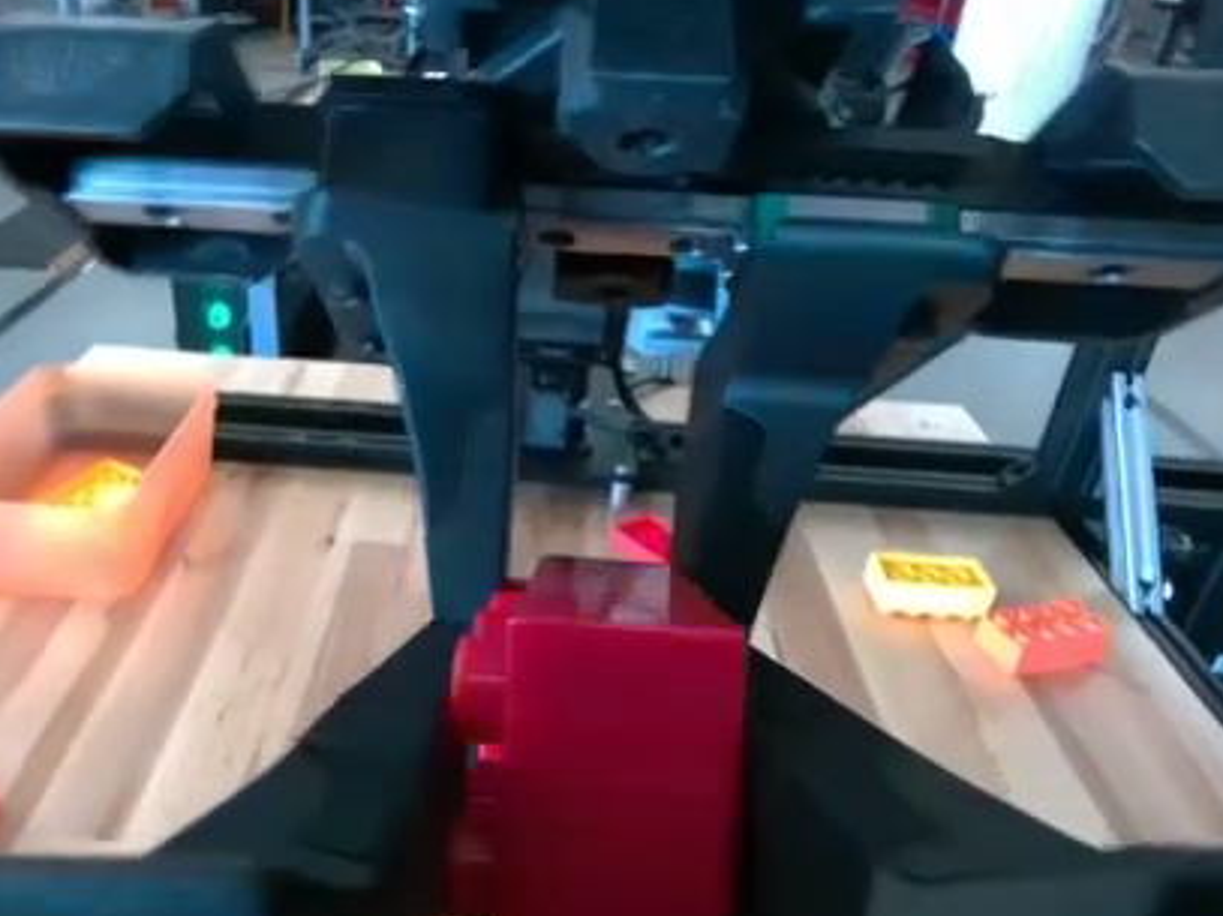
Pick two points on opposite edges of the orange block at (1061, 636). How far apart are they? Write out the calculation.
Real span: about 6.6 cm
Edges: (985, 648), (1107, 629)
Span in pixels = sqrt((1107 - 985)^2 + (648 - 629)^2) = 123 px
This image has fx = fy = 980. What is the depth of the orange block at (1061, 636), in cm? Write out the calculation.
Depth = focal length * real span / span in pixels = 980 * 6.6 / 123 = 52.6 cm
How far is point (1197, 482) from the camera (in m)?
0.692
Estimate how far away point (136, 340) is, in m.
3.068
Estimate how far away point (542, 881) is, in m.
0.080
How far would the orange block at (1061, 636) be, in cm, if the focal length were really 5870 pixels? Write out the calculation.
Depth = focal length * real span / span in pixels = 5870 * 6.6 / 123 = 315.0 cm
